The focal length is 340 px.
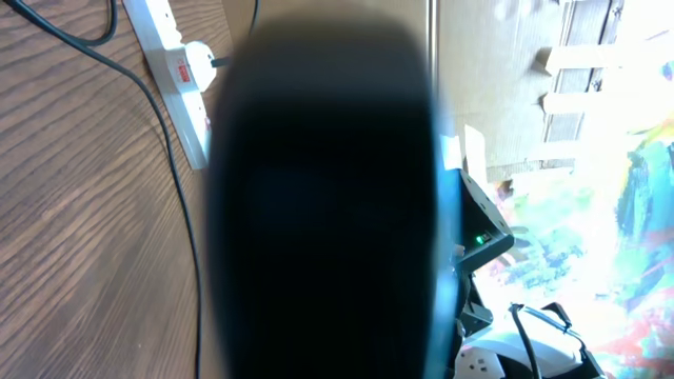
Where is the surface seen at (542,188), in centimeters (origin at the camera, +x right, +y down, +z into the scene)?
(61.7, -0.4, 102.4)

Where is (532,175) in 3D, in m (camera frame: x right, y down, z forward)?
(0.569, -0.044, 0.995)

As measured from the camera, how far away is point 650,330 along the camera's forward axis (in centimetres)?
143.4

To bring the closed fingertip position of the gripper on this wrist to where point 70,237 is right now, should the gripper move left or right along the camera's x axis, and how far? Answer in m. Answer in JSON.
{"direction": "left", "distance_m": 0.184}

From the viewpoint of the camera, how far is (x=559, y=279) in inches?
48.64

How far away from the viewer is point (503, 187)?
1013mm

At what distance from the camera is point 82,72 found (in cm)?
26.8

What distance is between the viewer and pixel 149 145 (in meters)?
0.349

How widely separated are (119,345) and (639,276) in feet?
5.341

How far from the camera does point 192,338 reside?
38.2cm

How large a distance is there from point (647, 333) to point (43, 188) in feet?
6.691

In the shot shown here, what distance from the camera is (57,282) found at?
0.718 ft

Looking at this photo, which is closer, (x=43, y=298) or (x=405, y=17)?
(x=43, y=298)

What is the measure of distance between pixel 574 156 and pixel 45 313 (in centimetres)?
116.0

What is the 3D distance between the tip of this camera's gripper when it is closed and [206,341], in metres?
0.385

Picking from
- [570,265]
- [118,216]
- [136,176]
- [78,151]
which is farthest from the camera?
[570,265]

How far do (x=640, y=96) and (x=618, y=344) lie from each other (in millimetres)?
1179

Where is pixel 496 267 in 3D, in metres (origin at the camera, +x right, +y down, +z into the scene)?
(0.556, 0.272, 1.193)

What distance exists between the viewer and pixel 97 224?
26.2 cm

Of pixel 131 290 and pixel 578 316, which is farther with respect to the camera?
pixel 578 316

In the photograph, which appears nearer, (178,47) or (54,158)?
(54,158)

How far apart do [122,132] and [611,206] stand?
1317 mm

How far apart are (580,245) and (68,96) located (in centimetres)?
139.1

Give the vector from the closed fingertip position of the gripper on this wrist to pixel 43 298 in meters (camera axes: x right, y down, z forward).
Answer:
(-0.180, 0.033, 0.113)

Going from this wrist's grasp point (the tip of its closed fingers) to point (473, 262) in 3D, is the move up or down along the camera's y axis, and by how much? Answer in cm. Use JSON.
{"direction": "down", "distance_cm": 2.0}

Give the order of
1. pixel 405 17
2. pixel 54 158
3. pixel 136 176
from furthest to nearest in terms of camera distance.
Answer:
pixel 405 17 > pixel 136 176 > pixel 54 158

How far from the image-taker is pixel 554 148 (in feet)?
3.126
